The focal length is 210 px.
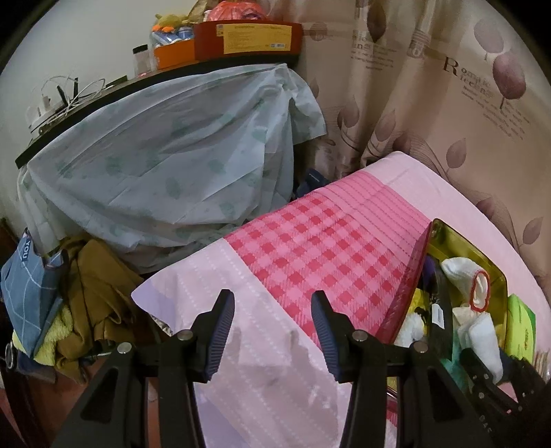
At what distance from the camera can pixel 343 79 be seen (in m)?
0.462

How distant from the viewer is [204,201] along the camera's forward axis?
2.091ft

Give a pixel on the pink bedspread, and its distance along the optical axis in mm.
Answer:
(310, 248), 250 mm

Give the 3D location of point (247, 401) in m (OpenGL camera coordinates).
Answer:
(-0.022, -0.146, -0.146)

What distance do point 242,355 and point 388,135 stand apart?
51.9cm

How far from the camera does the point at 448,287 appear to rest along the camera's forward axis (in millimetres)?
185

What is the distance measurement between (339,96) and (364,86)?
15.9 cm

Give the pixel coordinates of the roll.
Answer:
(482, 341)

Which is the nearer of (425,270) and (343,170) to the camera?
(425,270)

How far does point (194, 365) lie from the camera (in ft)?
0.208

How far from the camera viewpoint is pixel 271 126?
589 mm

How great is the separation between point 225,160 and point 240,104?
0.592 feet

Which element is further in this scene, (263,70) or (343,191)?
(263,70)

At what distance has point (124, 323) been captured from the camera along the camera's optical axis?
0.412 meters

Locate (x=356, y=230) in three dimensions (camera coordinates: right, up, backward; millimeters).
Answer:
(114, 10, -270)

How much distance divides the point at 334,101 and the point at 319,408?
725 mm

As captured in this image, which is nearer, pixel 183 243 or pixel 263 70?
pixel 263 70

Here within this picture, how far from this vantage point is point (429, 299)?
16.4cm

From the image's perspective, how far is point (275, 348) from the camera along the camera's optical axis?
17.9cm
